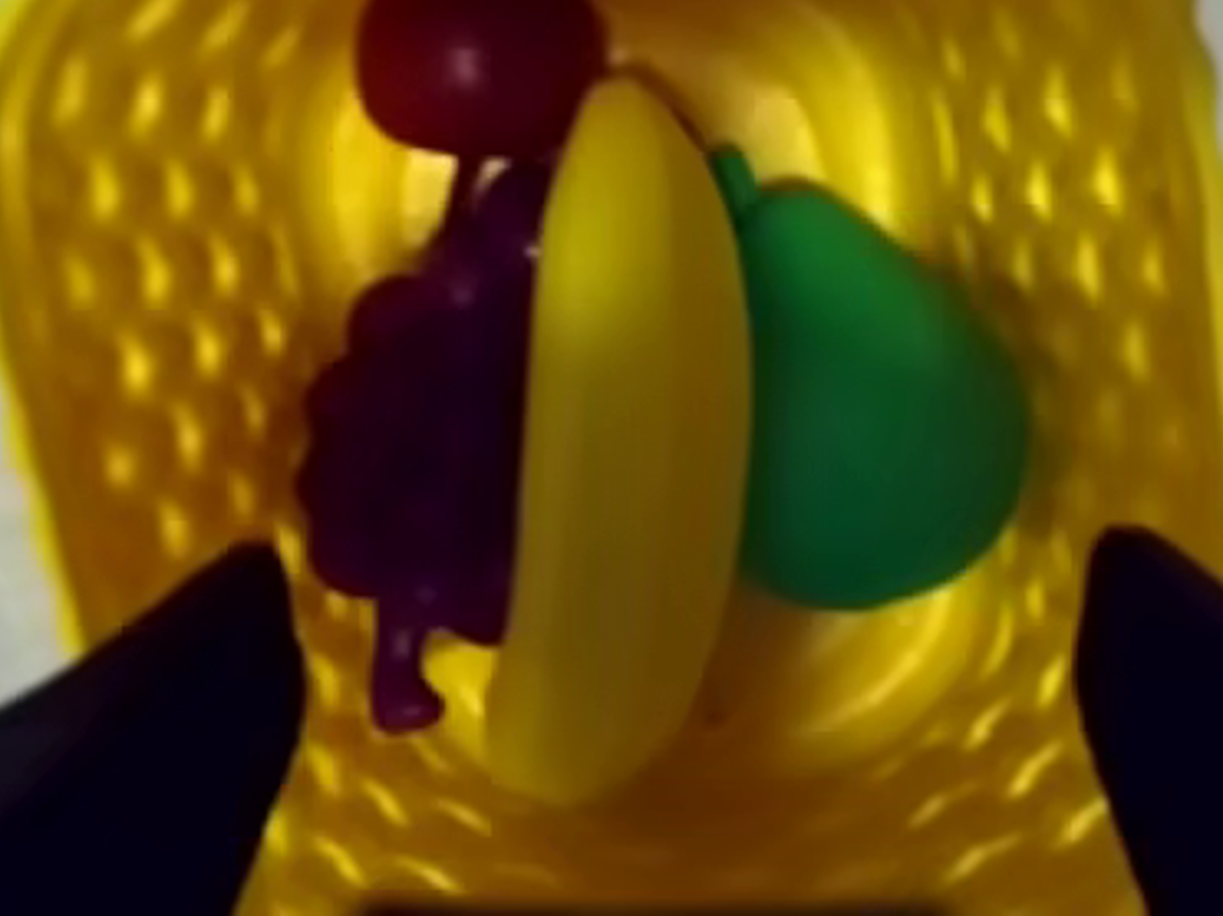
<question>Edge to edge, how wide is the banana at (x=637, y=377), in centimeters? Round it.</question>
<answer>4 cm.</answer>
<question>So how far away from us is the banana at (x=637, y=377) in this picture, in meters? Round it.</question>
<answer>0.20 m.</answer>
